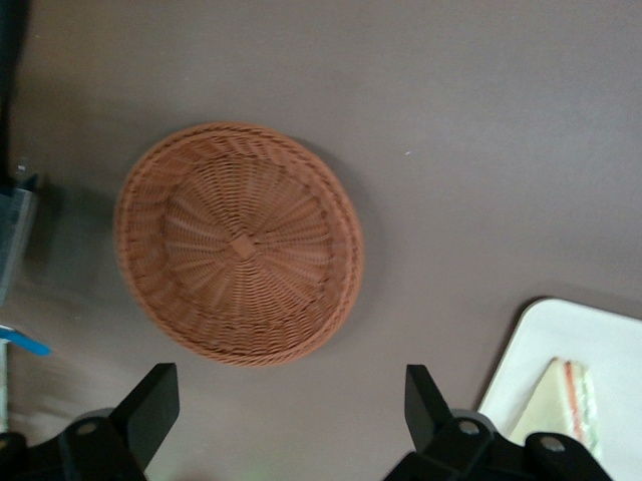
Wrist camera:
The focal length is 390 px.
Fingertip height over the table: 322 mm.
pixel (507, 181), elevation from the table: 0 mm.
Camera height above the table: 459 mm.
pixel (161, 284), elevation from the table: 30 mm.
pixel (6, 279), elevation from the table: 94 mm.
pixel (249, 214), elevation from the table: 18 mm.
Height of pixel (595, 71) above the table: 0 mm.
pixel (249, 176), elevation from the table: 15 mm.
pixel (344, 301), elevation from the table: 60 mm.
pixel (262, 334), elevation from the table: 26 mm.
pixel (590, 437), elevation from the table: 15 mm.
